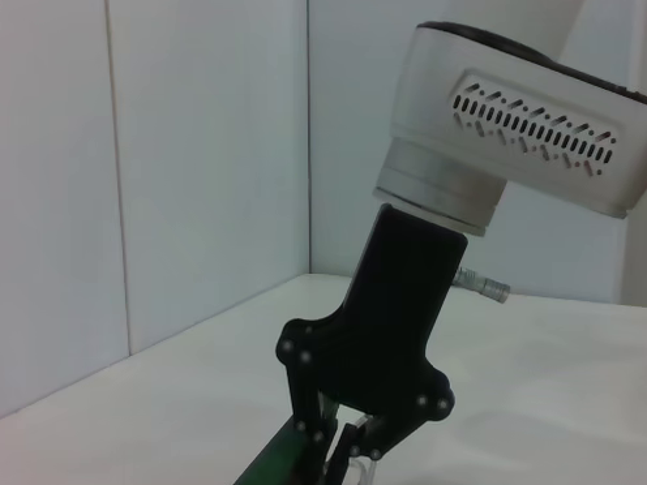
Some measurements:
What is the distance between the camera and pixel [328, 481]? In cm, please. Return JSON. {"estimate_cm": 40.2}
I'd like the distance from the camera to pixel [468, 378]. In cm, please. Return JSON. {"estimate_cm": 68.8}
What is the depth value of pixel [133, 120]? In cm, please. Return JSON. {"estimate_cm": 69.7}
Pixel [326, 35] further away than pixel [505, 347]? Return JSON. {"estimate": true}
